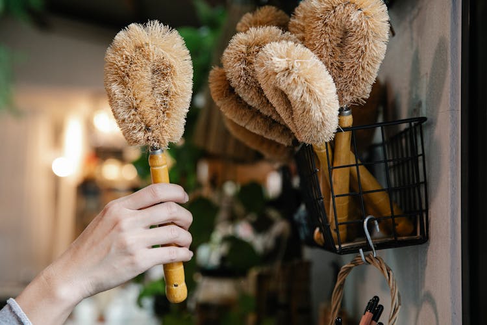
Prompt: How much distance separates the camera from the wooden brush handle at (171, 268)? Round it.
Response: 25 inches

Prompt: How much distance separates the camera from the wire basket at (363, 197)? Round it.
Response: 26 inches

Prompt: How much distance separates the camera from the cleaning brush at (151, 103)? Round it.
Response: 24 inches

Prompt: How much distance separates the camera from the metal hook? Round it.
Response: 24 inches

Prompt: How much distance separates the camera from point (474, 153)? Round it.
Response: 23 inches

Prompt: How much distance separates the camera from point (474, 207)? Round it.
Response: 23 inches

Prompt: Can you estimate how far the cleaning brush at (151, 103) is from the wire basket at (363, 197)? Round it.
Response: 9 inches

